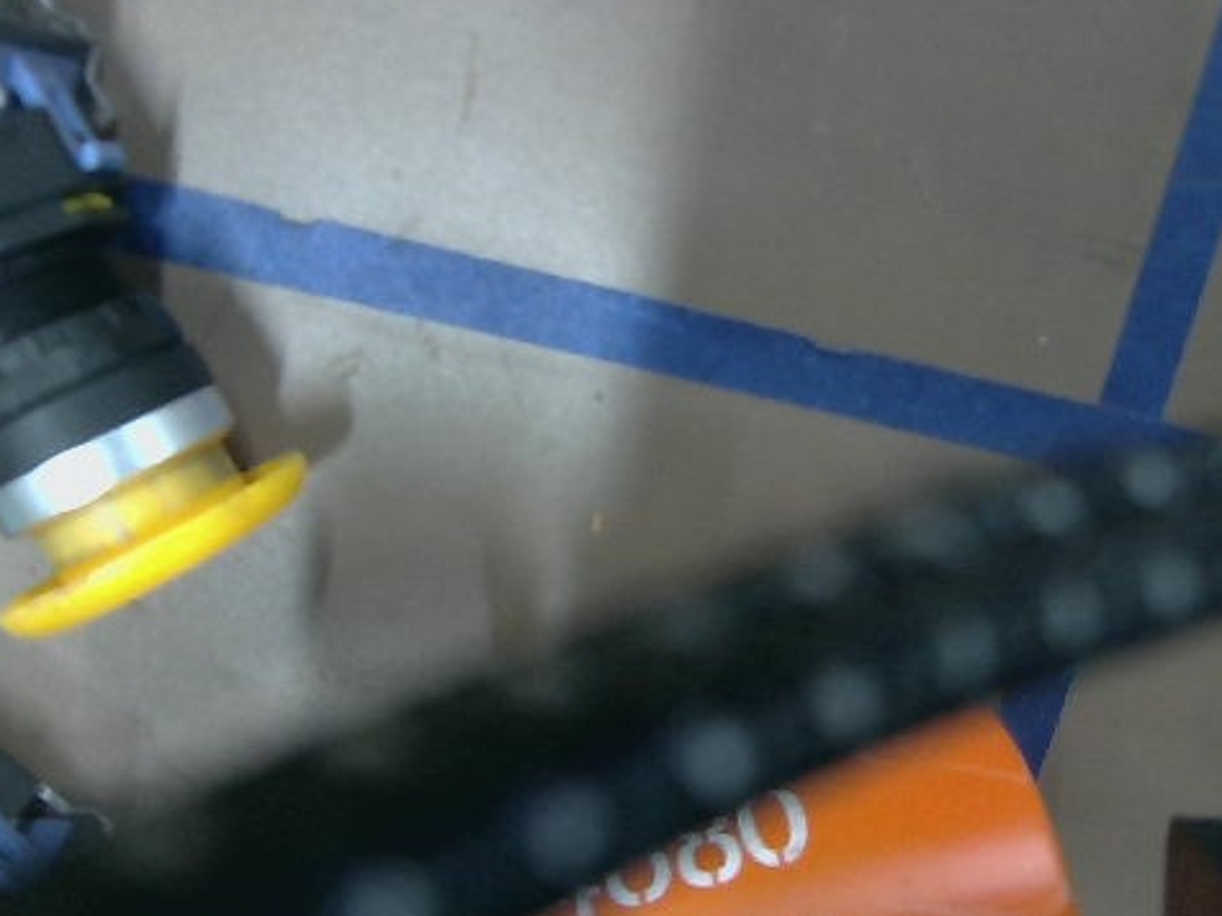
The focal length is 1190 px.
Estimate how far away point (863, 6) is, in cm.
15.6
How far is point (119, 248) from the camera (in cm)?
15.6
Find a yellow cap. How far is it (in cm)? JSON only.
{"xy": [173, 515], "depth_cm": 13.5}
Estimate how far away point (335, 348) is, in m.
0.162
